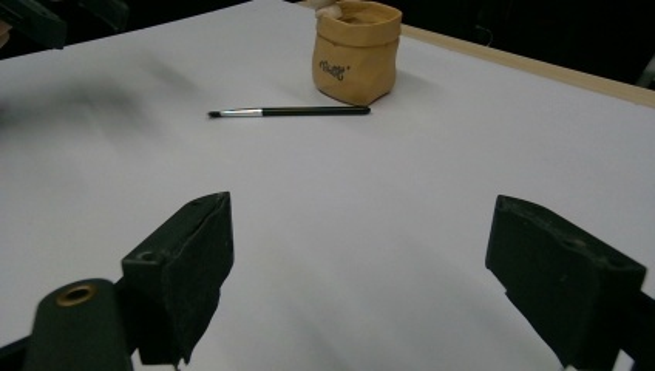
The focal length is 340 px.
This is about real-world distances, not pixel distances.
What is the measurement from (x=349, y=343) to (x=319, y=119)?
20.5 cm

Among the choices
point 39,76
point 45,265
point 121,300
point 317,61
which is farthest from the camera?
point 39,76

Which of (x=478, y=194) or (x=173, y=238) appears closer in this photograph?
(x=173, y=238)

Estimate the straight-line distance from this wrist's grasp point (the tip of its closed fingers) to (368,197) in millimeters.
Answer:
127

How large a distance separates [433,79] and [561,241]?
329mm

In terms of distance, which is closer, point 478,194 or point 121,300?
point 121,300

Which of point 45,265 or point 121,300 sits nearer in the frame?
point 121,300

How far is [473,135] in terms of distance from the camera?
0.29 meters

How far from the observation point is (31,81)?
404mm

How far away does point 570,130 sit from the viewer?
289mm

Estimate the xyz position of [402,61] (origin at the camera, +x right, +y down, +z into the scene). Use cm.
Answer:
(9.1, -15.0, 40.4)

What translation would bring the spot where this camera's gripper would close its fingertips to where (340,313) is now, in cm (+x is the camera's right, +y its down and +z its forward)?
(-0.2, 6.0, 6.3)

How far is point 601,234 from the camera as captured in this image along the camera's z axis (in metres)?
0.21

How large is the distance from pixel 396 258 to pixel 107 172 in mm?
237

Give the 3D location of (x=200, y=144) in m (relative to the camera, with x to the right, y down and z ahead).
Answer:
(-0.111, -0.036, 0.293)

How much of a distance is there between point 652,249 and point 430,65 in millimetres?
275

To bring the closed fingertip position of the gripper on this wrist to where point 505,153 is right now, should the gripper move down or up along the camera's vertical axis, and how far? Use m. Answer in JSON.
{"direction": "up", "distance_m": 0.032}

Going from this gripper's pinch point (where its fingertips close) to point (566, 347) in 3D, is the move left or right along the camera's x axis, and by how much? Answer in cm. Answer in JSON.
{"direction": "right", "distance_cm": 4.2}

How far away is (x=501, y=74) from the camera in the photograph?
37.1 cm

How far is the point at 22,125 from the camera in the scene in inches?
12.93

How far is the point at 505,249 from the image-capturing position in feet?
0.29

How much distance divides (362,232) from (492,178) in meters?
0.11

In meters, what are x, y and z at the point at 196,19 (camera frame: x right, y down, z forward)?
(-0.222, -0.283, 0.569)

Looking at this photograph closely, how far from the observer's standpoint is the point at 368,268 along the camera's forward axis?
195mm

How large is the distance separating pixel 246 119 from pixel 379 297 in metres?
0.21

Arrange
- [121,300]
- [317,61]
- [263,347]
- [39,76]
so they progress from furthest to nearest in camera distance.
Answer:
[39,76] > [317,61] > [263,347] > [121,300]

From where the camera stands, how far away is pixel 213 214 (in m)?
0.08
